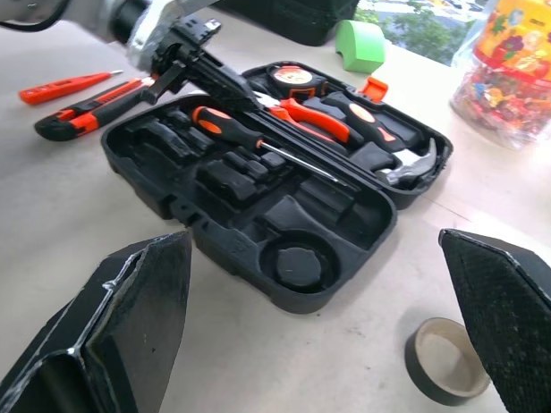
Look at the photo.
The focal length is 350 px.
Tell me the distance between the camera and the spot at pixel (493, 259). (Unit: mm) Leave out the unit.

75

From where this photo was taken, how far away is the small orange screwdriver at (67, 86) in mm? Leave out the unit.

375

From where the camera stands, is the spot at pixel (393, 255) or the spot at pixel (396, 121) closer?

spot at pixel (393, 255)

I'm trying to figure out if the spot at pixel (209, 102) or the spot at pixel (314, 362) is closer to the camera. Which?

spot at pixel (314, 362)

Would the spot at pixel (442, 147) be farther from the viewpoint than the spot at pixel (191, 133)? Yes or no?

yes

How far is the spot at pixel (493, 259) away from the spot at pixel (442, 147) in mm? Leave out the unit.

360

